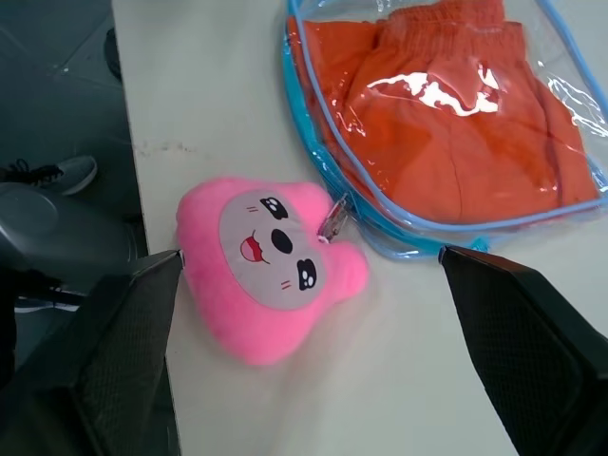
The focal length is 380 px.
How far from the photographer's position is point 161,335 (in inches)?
3.46

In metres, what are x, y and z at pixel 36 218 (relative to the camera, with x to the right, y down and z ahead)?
(-0.240, -0.009, 0.341)

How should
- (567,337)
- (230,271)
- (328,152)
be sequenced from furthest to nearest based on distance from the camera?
(328,152)
(230,271)
(567,337)

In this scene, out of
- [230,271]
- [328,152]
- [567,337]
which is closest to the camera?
[567,337]

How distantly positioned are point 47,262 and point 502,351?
0.39 meters

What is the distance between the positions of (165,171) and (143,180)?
15 millimetres

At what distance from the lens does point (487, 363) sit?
8.1cm

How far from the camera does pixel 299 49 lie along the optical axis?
26.2 centimetres

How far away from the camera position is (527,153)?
24.9cm

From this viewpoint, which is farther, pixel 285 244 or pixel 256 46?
pixel 256 46

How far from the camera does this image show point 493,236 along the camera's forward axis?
0.23 m

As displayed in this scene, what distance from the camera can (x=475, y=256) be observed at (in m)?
0.09

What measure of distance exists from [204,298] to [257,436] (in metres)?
0.09

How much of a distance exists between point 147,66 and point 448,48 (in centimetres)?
22.5

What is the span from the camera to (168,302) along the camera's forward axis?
0.09 m

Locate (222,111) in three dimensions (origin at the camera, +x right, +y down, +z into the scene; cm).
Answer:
(-5.5, -8.4, 27.1)

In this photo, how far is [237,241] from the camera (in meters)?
0.17

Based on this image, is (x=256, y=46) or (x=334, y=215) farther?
(x=256, y=46)

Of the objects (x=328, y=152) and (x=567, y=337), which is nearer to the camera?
(x=567, y=337)

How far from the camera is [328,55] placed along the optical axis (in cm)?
26.9

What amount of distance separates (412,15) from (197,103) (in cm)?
17.4

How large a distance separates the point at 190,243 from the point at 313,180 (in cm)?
10.3

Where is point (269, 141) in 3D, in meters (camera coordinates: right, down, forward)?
(-0.020, -0.060, 0.260)
